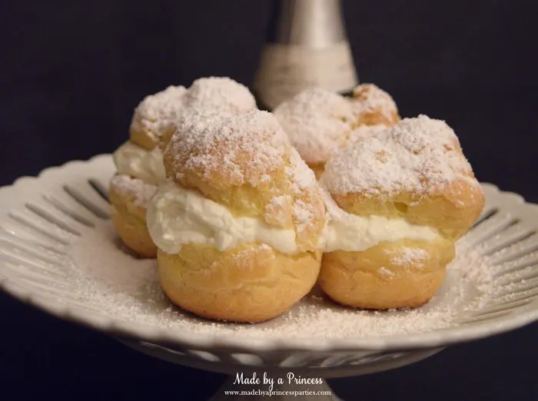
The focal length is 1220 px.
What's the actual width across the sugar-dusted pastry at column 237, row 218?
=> 68 millimeters.
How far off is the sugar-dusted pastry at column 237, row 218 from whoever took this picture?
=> 470 millimeters.
